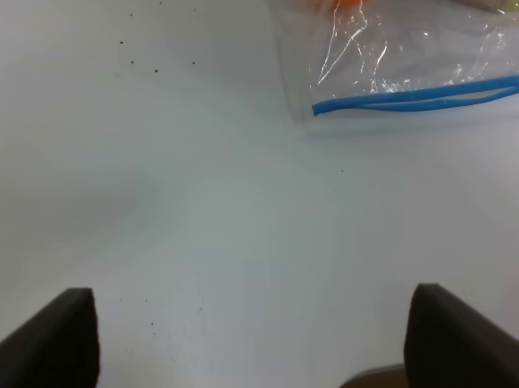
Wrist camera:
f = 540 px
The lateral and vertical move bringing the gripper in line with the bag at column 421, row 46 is 16.0 centimeters right and 0.6 centimeters up.
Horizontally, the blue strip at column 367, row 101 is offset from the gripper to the right.
